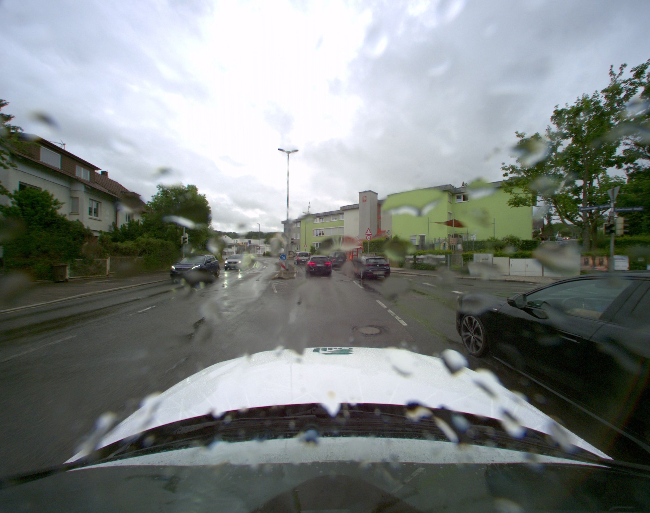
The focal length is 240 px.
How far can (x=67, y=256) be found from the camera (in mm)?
12905

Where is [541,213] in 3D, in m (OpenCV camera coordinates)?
(17.22, -3.37, 19.79)

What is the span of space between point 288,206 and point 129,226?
1544 centimetres

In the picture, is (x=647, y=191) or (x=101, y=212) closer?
(x=647, y=191)

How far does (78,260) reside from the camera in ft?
44.3

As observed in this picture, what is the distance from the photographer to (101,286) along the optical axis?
1162 centimetres

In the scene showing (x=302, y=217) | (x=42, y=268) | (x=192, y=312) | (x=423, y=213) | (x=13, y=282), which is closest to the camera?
(x=192, y=312)

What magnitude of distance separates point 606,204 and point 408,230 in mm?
27011

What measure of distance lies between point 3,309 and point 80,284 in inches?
217

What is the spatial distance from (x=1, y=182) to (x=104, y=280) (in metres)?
6.16

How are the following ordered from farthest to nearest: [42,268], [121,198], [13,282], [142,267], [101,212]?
[121,198] > [101,212] > [142,267] > [42,268] > [13,282]

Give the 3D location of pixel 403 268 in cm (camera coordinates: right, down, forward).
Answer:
(670, 122, 2196)

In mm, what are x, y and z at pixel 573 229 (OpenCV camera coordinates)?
(17751, -1850, 17661)

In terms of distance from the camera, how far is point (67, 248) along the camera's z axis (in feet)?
42.3

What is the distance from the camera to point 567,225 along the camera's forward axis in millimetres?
17901

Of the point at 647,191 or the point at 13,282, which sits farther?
the point at 647,191

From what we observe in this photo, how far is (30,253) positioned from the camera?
11.7 meters

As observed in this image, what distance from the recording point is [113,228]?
22.3 meters

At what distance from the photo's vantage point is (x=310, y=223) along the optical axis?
60455 millimetres

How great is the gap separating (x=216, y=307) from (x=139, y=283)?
879cm

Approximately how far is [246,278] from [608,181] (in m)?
21.6

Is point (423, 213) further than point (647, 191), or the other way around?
point (423, 213)

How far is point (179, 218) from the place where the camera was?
2301cm
